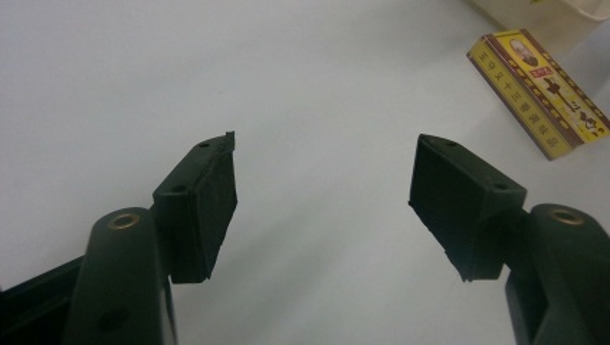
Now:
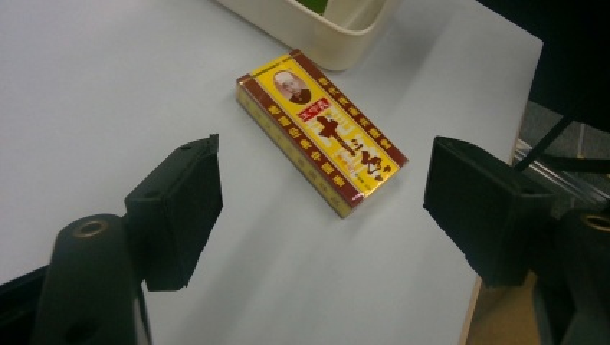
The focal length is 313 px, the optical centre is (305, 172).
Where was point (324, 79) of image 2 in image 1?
[546, 55]
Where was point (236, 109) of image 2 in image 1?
[467, 61]
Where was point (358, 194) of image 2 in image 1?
[580, 139]
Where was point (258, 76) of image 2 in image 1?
[498, 38]
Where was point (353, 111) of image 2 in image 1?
[570, 82]
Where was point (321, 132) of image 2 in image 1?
[548, 89]
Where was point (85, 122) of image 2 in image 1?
[367, 36]
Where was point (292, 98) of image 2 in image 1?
[524, 59]
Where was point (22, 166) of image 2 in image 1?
[331, 49]
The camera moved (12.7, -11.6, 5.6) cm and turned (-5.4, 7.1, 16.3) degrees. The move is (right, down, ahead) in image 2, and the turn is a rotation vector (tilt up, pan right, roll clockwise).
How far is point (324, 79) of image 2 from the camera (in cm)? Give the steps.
In image 1: (546, 55)
Lens distortion: small
With the camera's turn undone = (546, 55) rotated by (5.4, -7.1, -16.3) degrees = (456, -26)
Shift in x = 456 - 324 = 132 px
Pixels from centre = 456 - 305 = 151 px
Depth = (focal length · move right - pixels from centre · move ahead) / shift = (313 · 12.7 - 151 · 5.6) / 132 = (3975.1 - 845.6) / 132 = 3129.5 / 132 = 23.7 cm
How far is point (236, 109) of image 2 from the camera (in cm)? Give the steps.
In image 1: (467, 61)
Lens distortion: small
With the camera's turn undone = (467, 61) rotated by (5.4, -7.1, -16.3) degrees = (386, -3)
Shift in x = 386 - 236 = 150 px
Pixels from centre = 386 - 305 = 81 px
Depth = (focal length · move right - pixels from centre · move ahead) / shift = (313 · 12.7 - 81 · 5.6) / 150 = (3975.1 - 453.6) / 150 = 3521.5 / 150 = 23.5 cm
